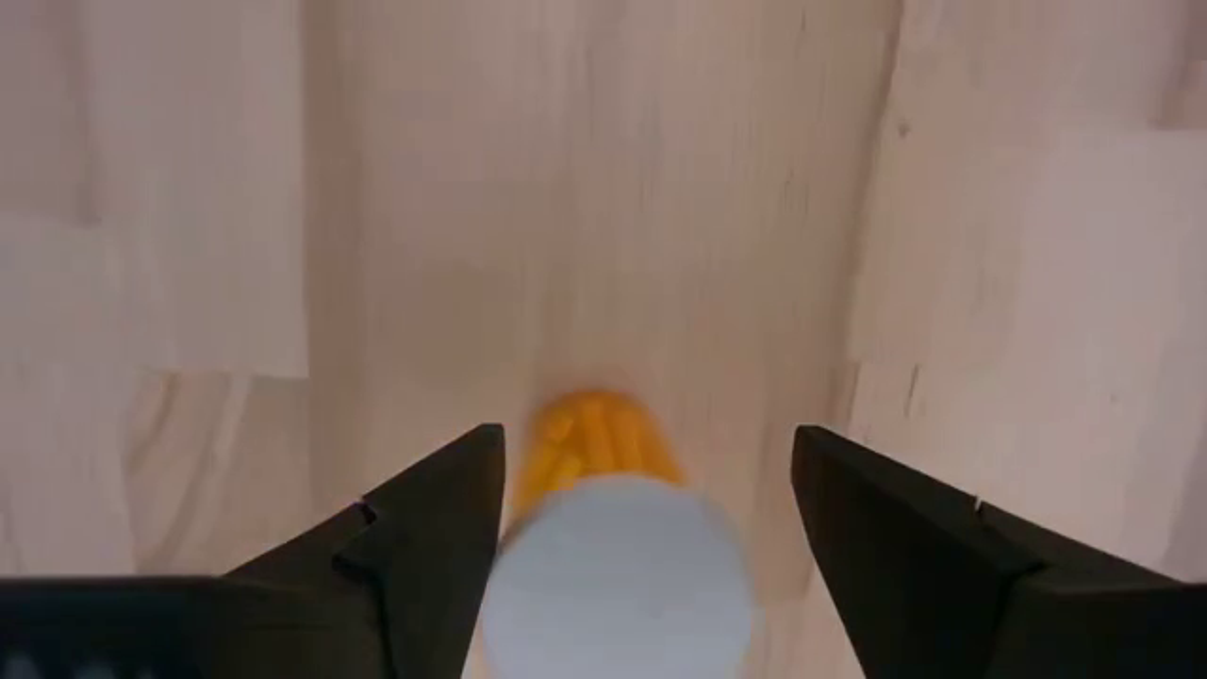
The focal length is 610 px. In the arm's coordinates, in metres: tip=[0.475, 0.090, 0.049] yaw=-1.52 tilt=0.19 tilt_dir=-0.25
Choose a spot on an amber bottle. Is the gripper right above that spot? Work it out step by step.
Amber bottle: pixel (602, 438)
Going straight down, the gripper lands at: (658, 446)
Offset right in the image: about -0.008 m
Offset up in the image: about -0.006 m
Image right, in the arm's axes = (cos(yaw), sin(yaw)) = (cos(-1.52), sin(-1.52)) = (0.051, -0.999)
Image up, in the arm's axes = (-sin(yaw), cos(yaw)) = (0.999, 0.051)
Move = offset right * image right + offset up * image up = -0.008 * (0.051, -0.999) + (-0.006) * (0.999, 0.051) = (-0.006, 0.008) m
Goal = tip + move = (0.475, 0.090) + (-0.006, 0.008) = (0.469, 0.098) m
Length of the move = sqrt((-0.006)^2 + 0.008^2) = 0.010 m
Lined up (within 0.02 m)? 0.010 < 0.02, so yes
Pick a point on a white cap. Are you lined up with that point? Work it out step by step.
White cap: pixel (623, 564)
Going straight down, the gripper lands at: (658, 446)
Offset right in the image: about -0.008 m
Offset up in the image: about -0.009 m
Image right, in the arm's axes = (cos(yaw), sin(yaw)) = (cos(-1.52), sin(-1.52)) = (0.051, -0.999)
Image up, in the arm's axes = (-sin(yaw), cos(yaw)) = (0.999, 0.051)
Move = offset right * image right + offset up * image up = -0.008 * (0.051, -0.999) + (-0.009) * (0.999, 0.051) = (-0.009, 0.008) m
Goal = tip + move = (0.475, 0.090) + (-0.009, 0.008) = (0.466, 0.098) m
Length of the move = sqrt((-0.009)^2 + 0.008^2) = 0.012 m
Lined up (within 0.02 m)? 0.012 < 0.02, so yes
